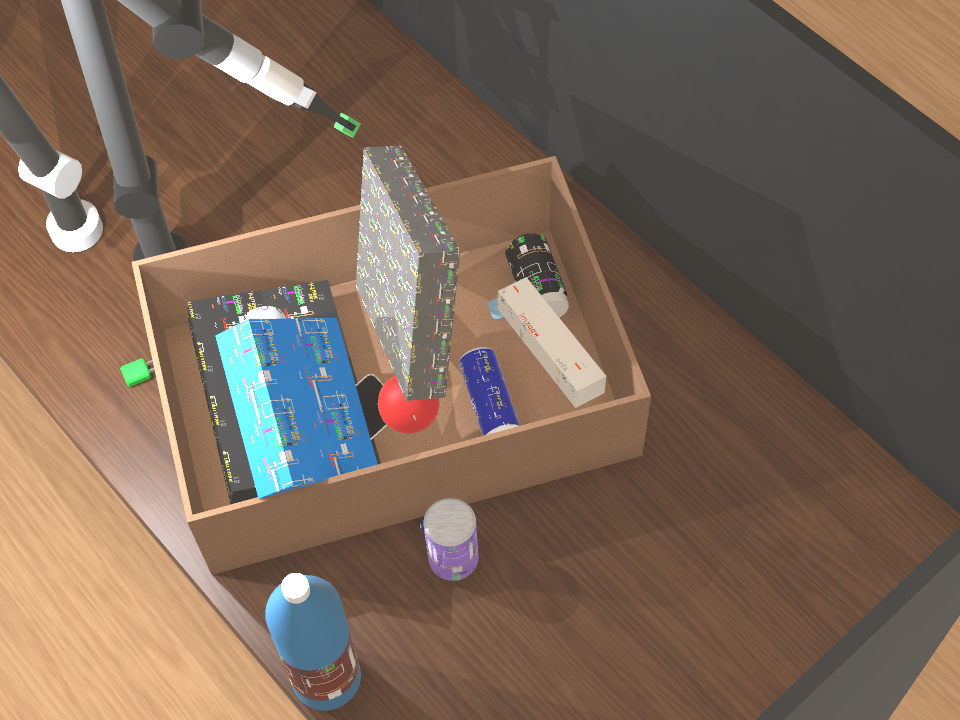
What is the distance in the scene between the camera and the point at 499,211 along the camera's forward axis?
2.215m

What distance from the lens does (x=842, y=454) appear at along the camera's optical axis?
209.9cm

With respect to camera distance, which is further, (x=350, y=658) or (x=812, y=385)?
(x=812, y=385)

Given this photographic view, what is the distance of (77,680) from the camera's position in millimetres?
2881

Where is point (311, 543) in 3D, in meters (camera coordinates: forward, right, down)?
(2.040, -0.223, 0.243)

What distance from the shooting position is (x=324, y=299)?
217.5 cm

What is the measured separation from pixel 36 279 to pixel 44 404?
21.4cm

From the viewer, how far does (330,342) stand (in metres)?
2.005

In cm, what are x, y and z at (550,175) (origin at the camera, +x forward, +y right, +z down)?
(217.6, 9.9, -26.0)

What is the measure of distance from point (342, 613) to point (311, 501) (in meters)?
0.213

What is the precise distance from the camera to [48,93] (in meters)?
2.453

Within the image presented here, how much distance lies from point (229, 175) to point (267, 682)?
1.018 metres

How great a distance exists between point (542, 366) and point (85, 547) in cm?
125.3

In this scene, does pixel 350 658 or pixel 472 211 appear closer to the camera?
pixel 350 658

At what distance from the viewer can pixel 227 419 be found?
6.721 ft

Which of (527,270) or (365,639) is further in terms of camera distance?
(527,270)

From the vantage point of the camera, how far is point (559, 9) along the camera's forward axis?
206.6cm
